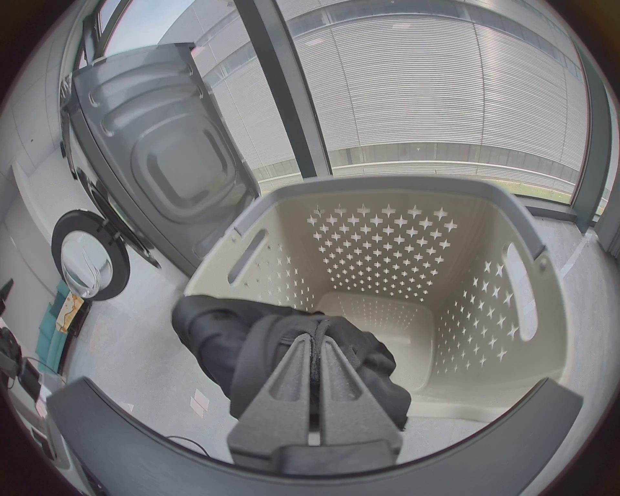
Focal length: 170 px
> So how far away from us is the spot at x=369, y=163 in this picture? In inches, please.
25.2 in.
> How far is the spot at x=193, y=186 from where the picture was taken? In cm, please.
36.6 cm.
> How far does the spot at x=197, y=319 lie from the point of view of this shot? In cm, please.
12.6 cm.
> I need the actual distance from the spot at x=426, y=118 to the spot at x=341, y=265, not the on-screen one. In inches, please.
23.5 in.
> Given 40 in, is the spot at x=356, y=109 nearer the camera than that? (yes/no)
Yes.
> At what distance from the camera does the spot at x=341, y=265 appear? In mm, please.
383 mm.
